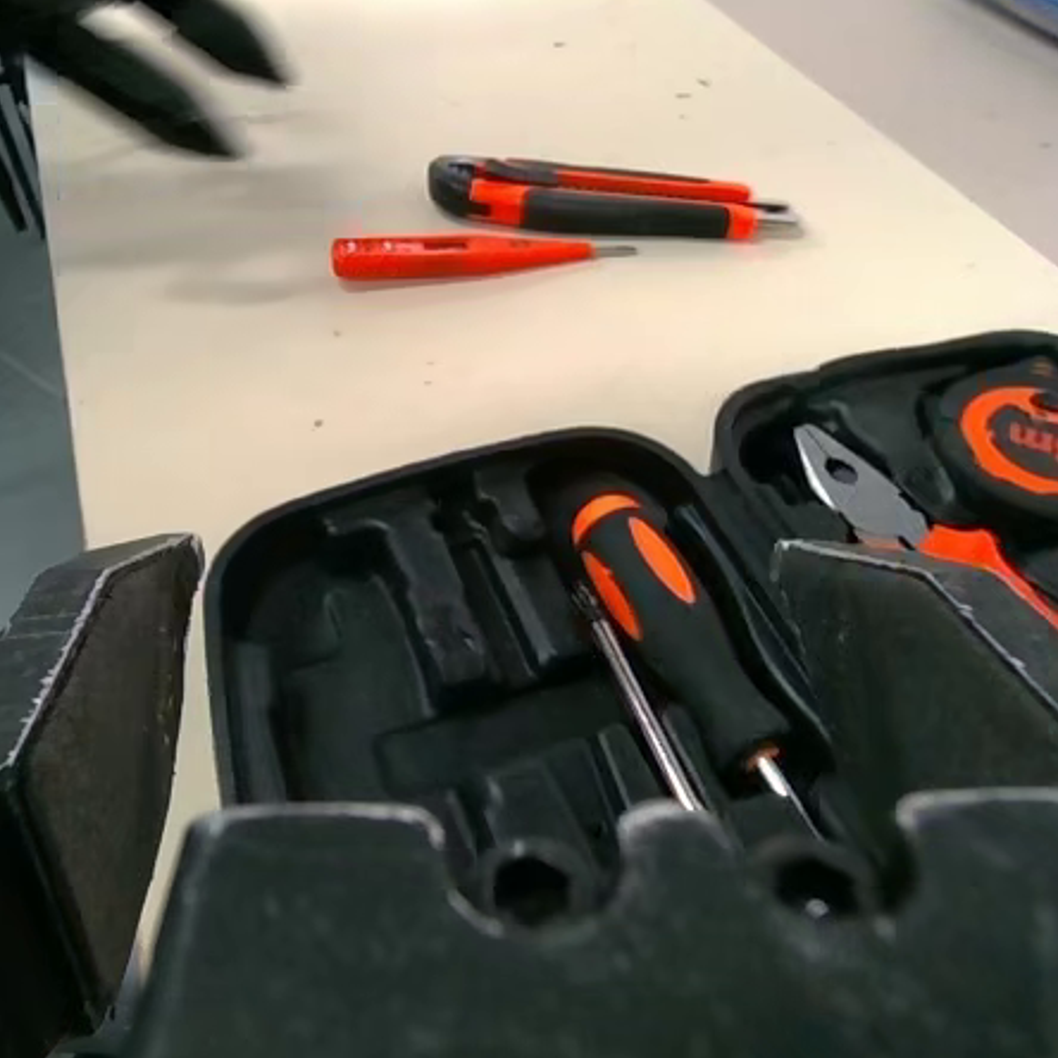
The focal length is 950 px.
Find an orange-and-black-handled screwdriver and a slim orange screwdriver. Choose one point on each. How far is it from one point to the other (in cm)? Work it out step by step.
Orange-and-black-handled screwdriver: at (658, 604), depth ≈ 24.1 cm
Slim orange screwdriver: at (430, 256), depth ≈ 35.8 cm
Gap in the image plane ≈ 13.7 cm
Depth gap = 35.8 - 24.1 = 11.7 cm
Straight-line distance = sqrt(gap in the image plane^2 + depth gap^2) = sqrt(13.7^2 + 11.7^2) = 18.0 cm
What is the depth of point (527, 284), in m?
0.36
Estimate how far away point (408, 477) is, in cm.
26.3
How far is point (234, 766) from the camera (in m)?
0.21
